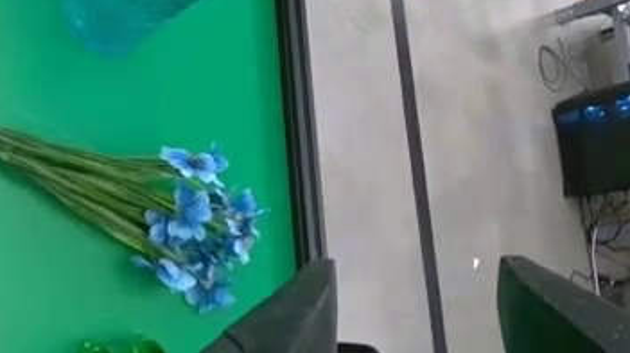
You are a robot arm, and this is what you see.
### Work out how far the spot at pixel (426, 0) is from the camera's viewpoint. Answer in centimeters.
217.7 cm

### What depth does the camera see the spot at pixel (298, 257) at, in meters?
0.480 m

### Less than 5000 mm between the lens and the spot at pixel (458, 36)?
Yes

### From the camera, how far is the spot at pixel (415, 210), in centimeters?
193.3 cm

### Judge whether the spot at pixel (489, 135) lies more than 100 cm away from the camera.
Yes

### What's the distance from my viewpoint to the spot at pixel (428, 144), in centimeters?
203.6 cm

